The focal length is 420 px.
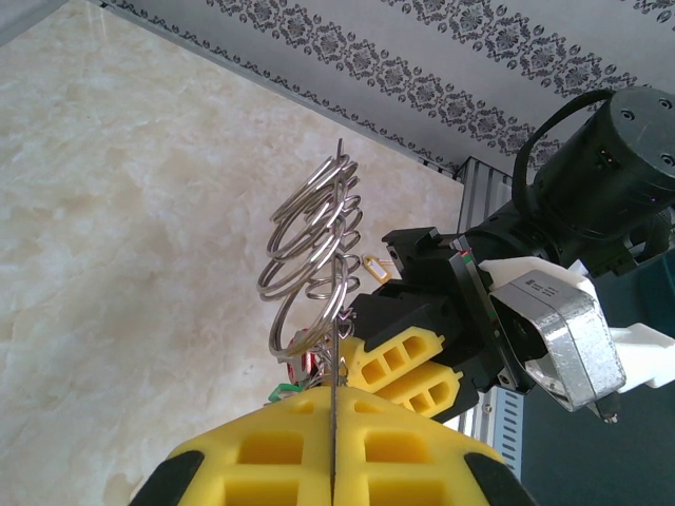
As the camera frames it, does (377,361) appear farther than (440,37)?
No

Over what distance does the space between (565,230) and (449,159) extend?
59.1 cm

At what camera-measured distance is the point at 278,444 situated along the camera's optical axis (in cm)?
7.3

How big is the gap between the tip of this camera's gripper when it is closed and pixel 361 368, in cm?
9.8

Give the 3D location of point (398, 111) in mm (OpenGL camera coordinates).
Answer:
(120, 259, -737)

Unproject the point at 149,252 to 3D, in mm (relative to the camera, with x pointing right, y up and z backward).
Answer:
(-213, 5, -486)

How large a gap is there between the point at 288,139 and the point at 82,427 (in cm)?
46.1

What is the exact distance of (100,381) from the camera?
1.329 ft

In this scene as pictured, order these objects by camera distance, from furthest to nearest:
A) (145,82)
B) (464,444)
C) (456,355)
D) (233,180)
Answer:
(145,82) > (233,180) > (456,355) > (464,444)

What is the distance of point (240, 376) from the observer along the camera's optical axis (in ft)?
1.472

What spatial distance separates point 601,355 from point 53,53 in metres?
0.736

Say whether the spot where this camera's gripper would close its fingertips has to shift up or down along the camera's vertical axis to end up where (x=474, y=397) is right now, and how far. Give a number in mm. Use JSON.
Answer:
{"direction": "down", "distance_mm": 37}

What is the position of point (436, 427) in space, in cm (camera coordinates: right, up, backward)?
(1.8, -3.0, -7.2)

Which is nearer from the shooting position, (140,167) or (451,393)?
(451,393)

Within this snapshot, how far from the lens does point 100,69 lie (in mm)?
599

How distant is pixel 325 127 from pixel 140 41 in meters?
0.320

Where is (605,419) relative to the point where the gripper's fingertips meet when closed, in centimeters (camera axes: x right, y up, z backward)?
(10.5, -2.8, -6.3)

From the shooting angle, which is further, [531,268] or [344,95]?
[344,95]

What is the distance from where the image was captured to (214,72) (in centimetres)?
67.0

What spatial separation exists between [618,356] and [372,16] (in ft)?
2.054

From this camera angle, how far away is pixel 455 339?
0.211 m

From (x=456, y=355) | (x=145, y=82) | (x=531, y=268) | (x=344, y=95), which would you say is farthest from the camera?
(x=344, y=95)

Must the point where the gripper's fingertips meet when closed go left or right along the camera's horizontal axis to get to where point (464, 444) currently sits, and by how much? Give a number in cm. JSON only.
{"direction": "right", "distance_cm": 2.1}

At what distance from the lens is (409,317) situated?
193mm

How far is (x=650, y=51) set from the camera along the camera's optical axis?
1.821ft

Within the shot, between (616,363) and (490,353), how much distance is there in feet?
0.207

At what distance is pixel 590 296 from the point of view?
5.83 inches
